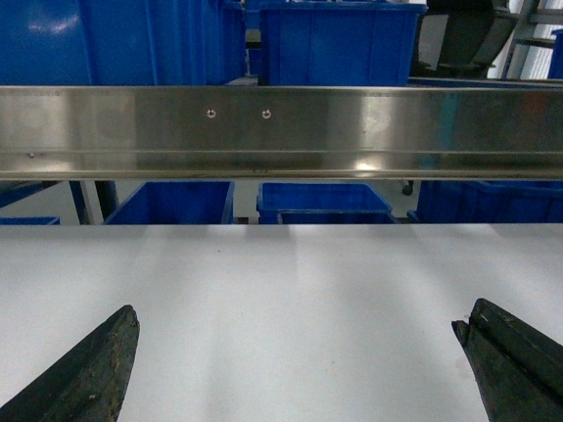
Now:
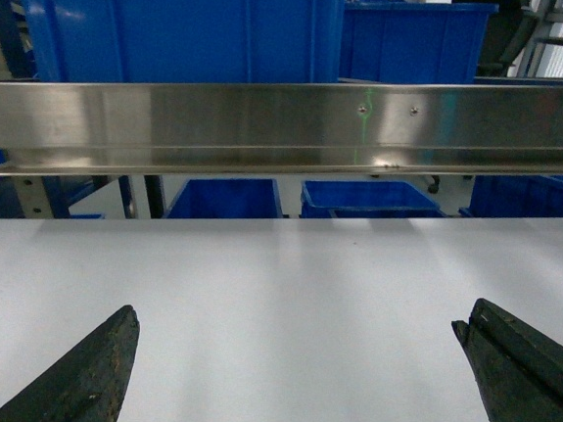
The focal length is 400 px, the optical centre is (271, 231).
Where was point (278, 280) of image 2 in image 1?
[121, 286]
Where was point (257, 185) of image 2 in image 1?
[214, 188]
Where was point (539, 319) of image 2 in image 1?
[374, 328]
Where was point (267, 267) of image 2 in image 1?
[118, 273]
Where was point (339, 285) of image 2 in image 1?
[181, 291]
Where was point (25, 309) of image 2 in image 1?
out of view
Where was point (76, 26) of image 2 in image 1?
out of view
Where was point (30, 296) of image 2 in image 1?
out of view
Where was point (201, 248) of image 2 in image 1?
[62, 253]
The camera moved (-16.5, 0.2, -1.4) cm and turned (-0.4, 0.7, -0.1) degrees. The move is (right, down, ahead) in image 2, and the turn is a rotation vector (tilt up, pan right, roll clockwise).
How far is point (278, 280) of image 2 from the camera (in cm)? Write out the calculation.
In image 1: (121, 286)
Lens distortion: small
With the camera's turn undone = (121, 286) rotated by (0.4, -0.7, 0.1) degrees = (115, 283)
Shift in x = 115 - 278 = -163 px
Pixels from centre = 115 - 271 = -156 px
Depth = (focal length * move right - pixels from centre * move ahead) / shift = (400 * (-16.5) - (-156) * (-1.4)) / (-163) = (-6600 - 218.4) / (-163) = -6818.4 / (-163) = 41.8 cm
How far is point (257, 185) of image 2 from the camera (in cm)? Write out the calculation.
In image 1: (214, 188)
Lens distortion: small
With the camera's turn undone = (214, 188) rotated by (0.4, -0.7, 0.1) degrees = (209, 185)
Shift in x = 209 - 257 = -48 px
Pixels from centre = 209 - 271 = -62 px
Depth = (focal length * move right - pixels from centre * move ahead) / shift = (400 * (-16.5) - (-62) * (-1.4)) / (-48) = (-6600 - 86.8) / (-48) = -6686.8 / (-48) = 139.3 cm
